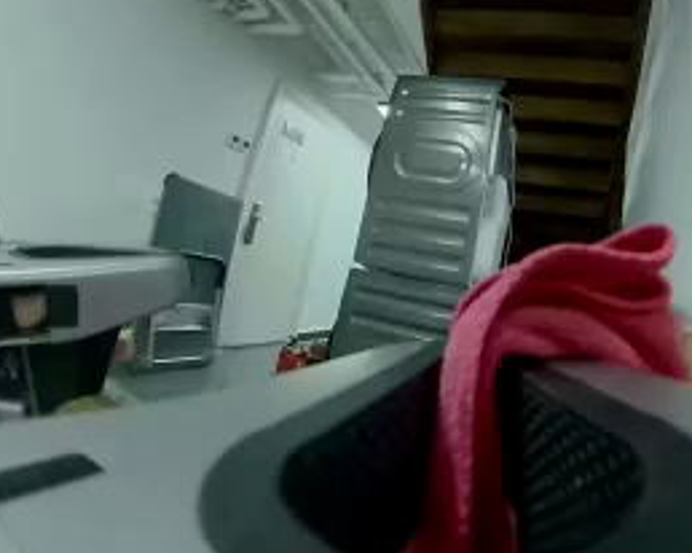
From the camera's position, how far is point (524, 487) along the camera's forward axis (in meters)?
0.099

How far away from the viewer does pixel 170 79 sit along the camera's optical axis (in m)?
2.290

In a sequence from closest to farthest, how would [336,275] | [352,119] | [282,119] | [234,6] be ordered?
[234,6] → [282,119] → [352,119] → [336,275]

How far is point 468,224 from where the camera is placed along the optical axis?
1.459 meters

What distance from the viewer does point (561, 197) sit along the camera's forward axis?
2.626 metres

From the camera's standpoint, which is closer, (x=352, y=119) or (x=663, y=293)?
(x=663, y=293)

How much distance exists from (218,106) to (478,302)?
292.2cm

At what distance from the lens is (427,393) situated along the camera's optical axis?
0.349 ft

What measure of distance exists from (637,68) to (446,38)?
3.748 feet

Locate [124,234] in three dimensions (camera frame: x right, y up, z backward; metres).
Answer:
(-1.236, 0.175, -2.298)

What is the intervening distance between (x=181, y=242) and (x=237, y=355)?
47.39 inches

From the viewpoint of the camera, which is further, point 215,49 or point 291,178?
point 291,178

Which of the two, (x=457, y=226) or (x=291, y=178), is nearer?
(x=457, y=226)

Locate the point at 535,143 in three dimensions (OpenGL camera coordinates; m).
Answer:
(1.193, 0.823, -2.310)

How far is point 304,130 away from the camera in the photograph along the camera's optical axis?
348.5 centimetres

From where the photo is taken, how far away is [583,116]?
197.6 centimetres

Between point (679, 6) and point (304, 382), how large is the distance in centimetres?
218.5

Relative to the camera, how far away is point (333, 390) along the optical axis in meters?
0.091

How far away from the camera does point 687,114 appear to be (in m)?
1.168

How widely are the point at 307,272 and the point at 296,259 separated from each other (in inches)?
9.23

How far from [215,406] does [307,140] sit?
368.9 cm

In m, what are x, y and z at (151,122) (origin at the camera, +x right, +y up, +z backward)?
(-1.164, 0.813, -2.273)

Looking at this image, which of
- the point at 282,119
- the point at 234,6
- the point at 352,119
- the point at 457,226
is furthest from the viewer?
the point at 352,119
